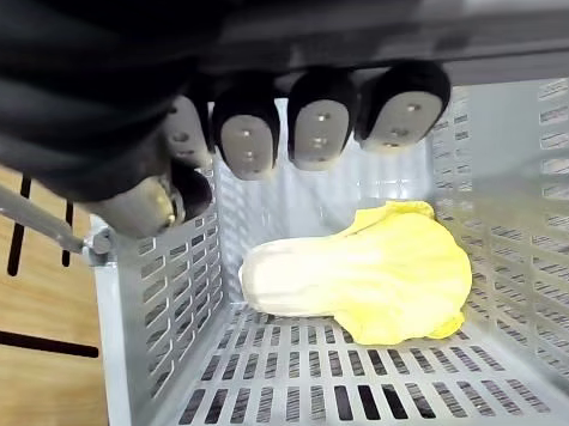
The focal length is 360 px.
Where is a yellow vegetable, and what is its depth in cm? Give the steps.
Position in the image: (391, 277)
Endpoints: (243, 292), (468, 263)
Size in the image = √((468 − 243)² + (292 − 263)²) = 227 px
Real size ≈ 19.4 cm
Depth = focal length × real size / size in the image = 360 × 19.4 / 227 = 30.8 cm
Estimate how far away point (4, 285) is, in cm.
53.8
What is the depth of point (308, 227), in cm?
37.4
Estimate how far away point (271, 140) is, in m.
0.09
